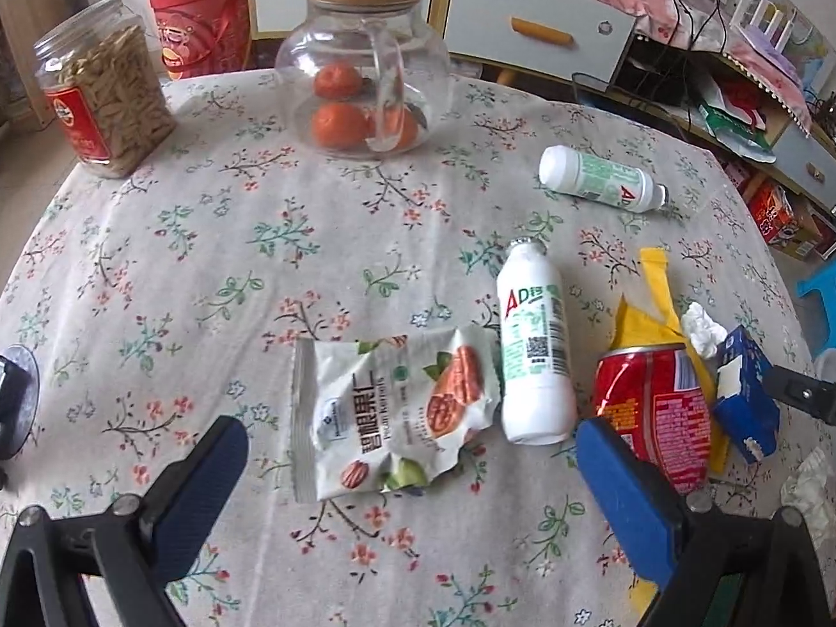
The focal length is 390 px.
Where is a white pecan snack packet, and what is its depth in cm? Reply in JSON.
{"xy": [387, 414], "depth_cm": 18.3}
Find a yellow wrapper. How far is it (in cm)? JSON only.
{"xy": [670, 318], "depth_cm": 22.4}
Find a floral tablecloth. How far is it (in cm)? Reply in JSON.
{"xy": [233, 241], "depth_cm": 23.0}
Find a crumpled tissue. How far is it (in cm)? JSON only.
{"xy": [703, 327], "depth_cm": 22.3}
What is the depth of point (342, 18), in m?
0.20
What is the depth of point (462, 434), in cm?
17.8
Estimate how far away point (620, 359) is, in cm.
16.8
